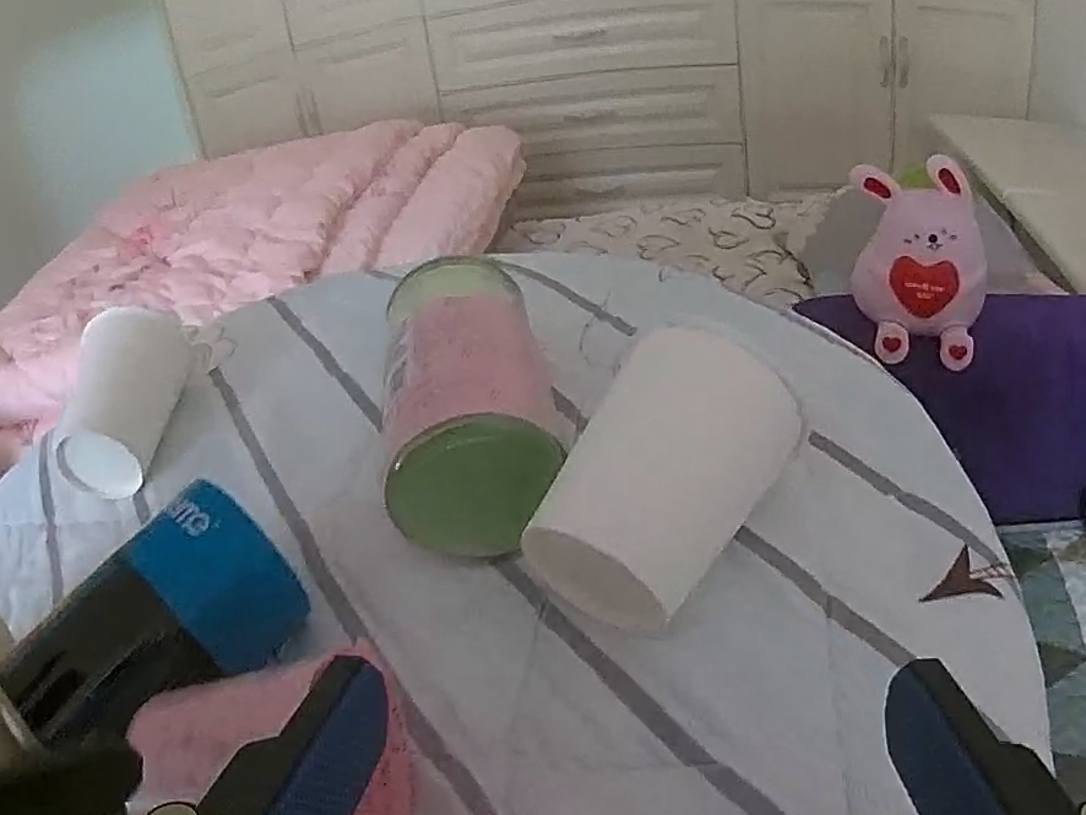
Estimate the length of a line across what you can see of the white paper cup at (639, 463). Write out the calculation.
Physical size ≈ 5.7 cm
Opposite edges: (586, 426), (735, 532)
Size in the image = √((735 - 586)² + (532 - 426)²) = 183 px
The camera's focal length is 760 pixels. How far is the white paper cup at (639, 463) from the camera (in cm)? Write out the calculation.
Distance = focal length · physical size / size in the image = 760 · 5.7 / 183 = 23.7 cm
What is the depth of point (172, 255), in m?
1.03
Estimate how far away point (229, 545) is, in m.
0.22
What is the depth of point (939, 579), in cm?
24.3
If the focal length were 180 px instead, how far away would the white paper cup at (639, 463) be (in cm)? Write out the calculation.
Distance = focal length · physical size / size in the image = 180 · 5.7 / 183 = 5.6 cm
